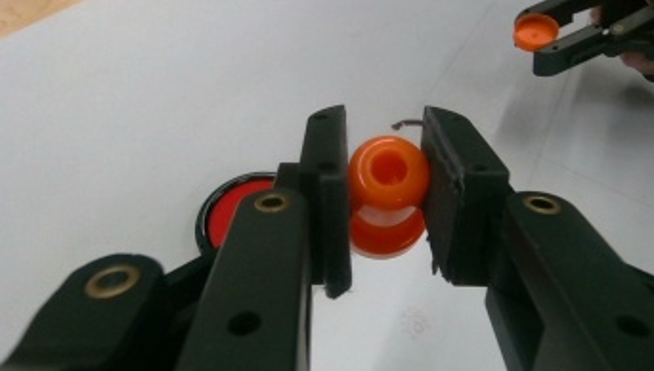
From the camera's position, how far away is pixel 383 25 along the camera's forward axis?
1.212 feet

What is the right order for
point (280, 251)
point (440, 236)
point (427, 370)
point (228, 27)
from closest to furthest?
point (280, 251) → point (440, 236) → point (427, 370) → point (228, 27)

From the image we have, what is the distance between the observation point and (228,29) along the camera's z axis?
351mm

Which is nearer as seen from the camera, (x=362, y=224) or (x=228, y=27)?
(x=362, y=224)

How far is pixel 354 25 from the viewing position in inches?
14.42

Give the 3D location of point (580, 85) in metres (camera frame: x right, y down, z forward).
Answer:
(0.216, -0.086, 0.336)

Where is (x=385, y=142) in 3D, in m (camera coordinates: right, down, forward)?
(0.015, -0.011, 0.102)

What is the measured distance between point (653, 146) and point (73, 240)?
0.392 metres

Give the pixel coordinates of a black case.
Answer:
(220,217)

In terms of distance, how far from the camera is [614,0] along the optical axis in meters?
0.264

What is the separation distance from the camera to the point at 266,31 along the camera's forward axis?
13.85 inches

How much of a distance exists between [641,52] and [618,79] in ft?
0.438

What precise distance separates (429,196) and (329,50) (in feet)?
0.884

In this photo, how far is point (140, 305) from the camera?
56mm

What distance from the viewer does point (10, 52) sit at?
0.314 m

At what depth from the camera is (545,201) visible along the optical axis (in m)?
0.073

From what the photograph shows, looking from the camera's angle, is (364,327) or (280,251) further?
(364,327)

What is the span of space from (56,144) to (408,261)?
0.226 meters
